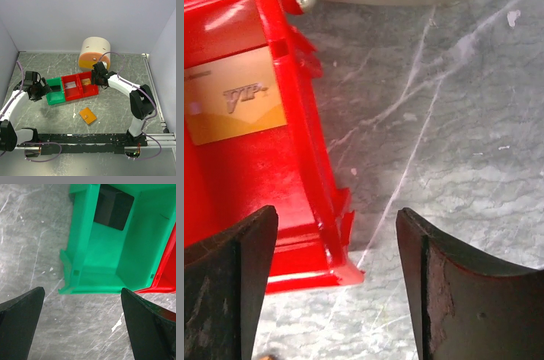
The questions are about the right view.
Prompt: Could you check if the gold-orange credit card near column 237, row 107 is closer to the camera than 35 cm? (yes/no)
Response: yes

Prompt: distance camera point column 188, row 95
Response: Roughly 20.9 cm.

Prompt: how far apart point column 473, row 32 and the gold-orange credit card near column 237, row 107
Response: approx 16.8 cm

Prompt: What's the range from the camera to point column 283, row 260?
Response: I'd estimate 21.1 cm.

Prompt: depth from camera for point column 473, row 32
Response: Approximately 19.3 cm.

